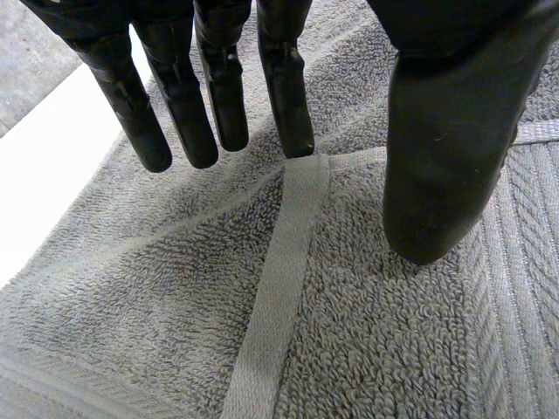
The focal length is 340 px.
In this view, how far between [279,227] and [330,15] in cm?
14.3

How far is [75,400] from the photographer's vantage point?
131 millimetres

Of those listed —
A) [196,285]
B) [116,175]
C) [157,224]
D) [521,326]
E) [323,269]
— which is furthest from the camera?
[116,175]

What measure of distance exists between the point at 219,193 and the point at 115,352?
78 mm

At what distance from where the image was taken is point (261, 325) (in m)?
0.107

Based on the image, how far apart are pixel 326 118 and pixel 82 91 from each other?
0.420m

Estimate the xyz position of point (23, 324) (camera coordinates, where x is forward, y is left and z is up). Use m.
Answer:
(0.170, 0.128, -0.056)

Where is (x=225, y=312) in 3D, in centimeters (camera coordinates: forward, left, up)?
(12.2, 1.9, -3.6)

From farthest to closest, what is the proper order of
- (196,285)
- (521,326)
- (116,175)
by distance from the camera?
(116,175) > (196,285) > (521,326)

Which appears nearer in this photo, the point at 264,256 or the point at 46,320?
the point at 264,256

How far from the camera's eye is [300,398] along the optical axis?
8.7 cm

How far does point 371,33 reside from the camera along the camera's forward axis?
0.170m

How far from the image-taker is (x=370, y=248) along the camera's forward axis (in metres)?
0.104

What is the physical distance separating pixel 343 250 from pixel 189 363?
64 millimetres

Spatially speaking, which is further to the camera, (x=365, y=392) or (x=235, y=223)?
(x=235, y=223)

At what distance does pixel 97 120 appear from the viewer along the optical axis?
354 millimetres

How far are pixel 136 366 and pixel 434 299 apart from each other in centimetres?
10.5

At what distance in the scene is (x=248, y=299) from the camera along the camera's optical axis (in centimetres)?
12.0

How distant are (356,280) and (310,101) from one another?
9.6cm

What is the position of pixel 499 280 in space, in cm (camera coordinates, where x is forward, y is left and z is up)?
(8.2, -5.3, -1.6)

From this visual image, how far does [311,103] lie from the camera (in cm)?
16.2

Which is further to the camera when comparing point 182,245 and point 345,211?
point 182,245

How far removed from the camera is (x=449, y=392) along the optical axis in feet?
0.240
